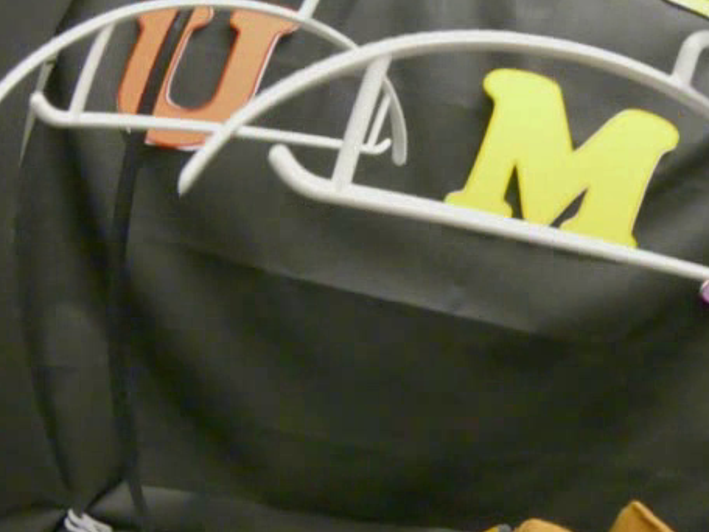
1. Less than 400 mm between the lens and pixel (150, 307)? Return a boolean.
False
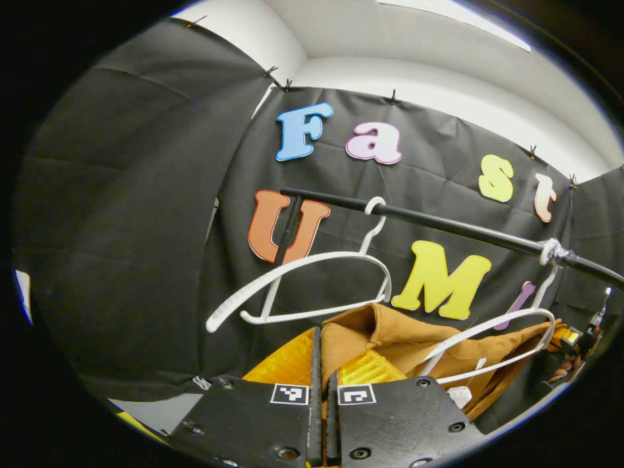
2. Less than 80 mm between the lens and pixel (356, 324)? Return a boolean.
False
